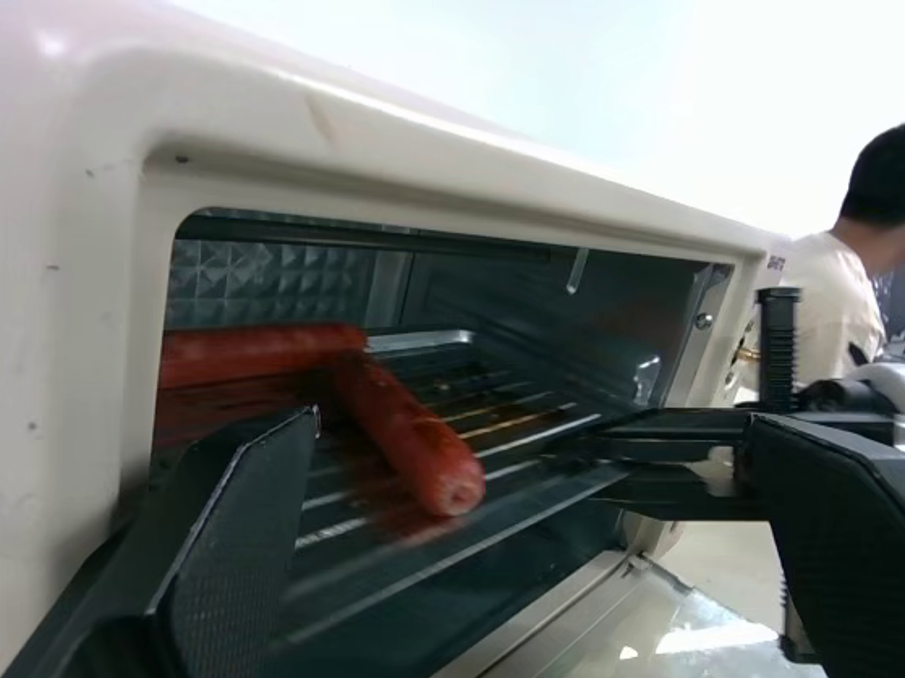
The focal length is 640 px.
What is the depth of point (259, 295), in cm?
33.7
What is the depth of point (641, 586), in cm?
34.5
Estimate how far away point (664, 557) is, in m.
0.377
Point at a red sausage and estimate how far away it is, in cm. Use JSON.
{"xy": [437, 465], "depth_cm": 21.1}
